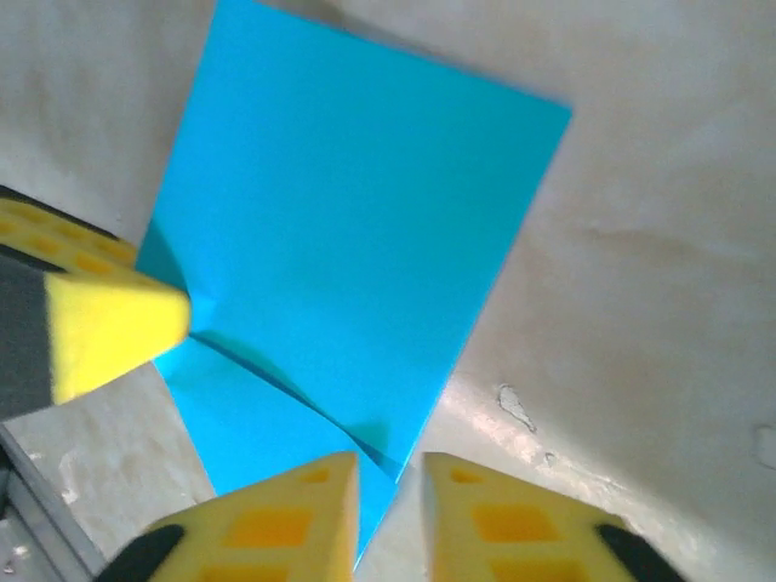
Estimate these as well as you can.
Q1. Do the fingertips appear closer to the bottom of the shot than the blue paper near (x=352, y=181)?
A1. Yes

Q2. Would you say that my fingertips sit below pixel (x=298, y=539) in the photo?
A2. No

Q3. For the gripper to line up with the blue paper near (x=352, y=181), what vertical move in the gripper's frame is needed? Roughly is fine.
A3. Up 5cm

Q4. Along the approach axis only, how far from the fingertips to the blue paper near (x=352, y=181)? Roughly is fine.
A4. Approximately 6cm

